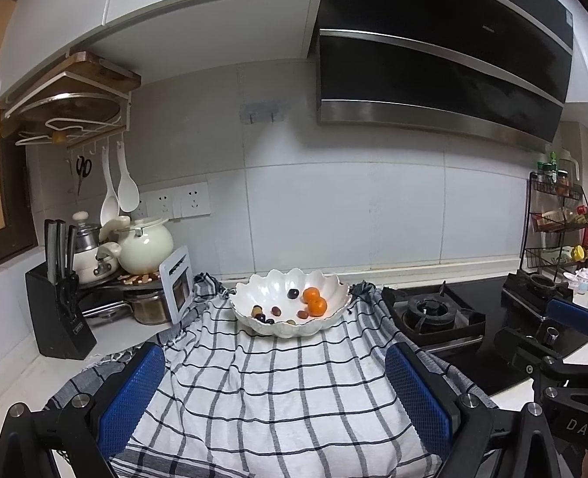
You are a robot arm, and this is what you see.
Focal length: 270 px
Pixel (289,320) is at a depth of 56.6 centimetres.
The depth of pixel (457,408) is 6.0 centimetres.
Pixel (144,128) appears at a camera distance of 63.6 centimetres.
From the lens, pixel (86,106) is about 37.5 centimetres away.
